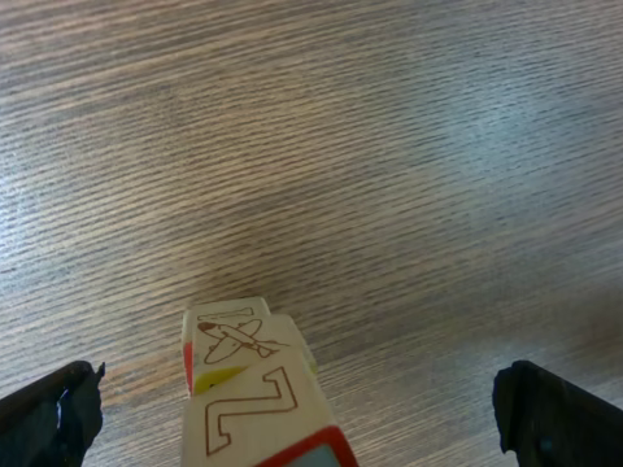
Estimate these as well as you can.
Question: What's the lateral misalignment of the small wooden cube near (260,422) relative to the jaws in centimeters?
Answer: 0.7 left

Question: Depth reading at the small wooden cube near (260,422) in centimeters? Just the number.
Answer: 7.9

